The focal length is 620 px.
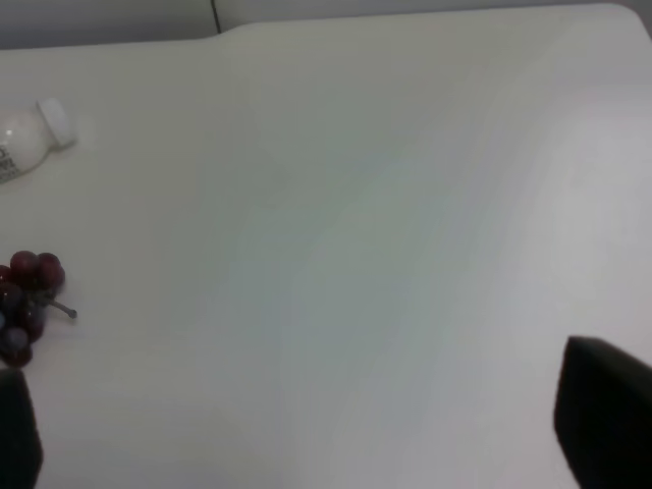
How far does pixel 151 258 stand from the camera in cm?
44.7

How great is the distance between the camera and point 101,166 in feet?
1.647

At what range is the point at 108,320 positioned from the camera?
1.375 ft

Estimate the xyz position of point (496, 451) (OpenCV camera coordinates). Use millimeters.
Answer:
(93, 110, 356)

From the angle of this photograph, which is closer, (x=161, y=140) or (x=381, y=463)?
(x=381, y=463)

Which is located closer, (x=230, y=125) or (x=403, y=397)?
(x=403, y=397)

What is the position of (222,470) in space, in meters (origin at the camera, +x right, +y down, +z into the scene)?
(-0.062, 0.121, 0.358)

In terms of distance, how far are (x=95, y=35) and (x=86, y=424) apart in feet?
1.320

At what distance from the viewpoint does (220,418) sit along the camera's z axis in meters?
0.376

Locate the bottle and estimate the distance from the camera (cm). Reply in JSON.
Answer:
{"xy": [36, 126], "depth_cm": 48.7}

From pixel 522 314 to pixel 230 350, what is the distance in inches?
7.46

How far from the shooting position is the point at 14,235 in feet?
1.526

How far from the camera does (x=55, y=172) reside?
0.500m

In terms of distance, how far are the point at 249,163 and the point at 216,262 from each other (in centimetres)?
9.7

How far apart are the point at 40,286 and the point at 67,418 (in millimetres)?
88

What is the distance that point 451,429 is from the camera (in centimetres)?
36.5

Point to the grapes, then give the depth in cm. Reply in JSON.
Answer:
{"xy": [24, 296], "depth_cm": 38.7}

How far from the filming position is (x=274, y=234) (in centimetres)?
45.4

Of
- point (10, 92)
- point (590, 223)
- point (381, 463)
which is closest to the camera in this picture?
point (381, 463)
